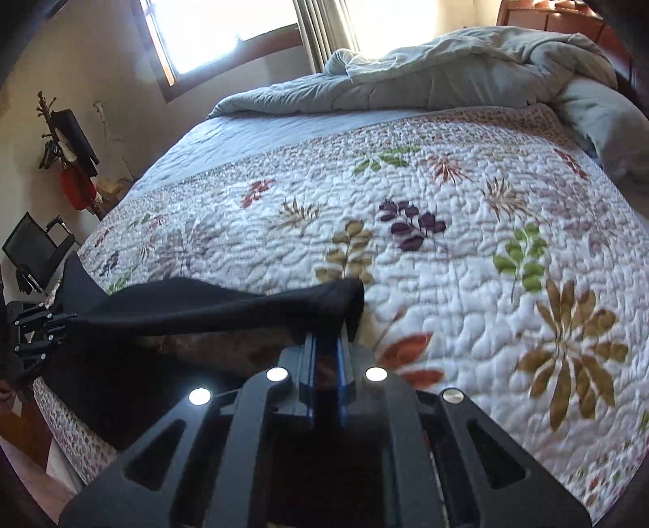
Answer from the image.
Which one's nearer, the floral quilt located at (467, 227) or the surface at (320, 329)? The surface at (320, 329).
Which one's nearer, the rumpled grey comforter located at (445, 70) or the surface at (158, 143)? The rumpled grey comforter located at (445, 70).
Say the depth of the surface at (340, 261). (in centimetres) 23.0 centimetres.
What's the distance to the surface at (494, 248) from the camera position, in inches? 7.4 inches.
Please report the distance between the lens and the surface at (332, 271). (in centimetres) 22.4 centimetres.
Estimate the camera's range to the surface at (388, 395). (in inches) 2.6 inches.
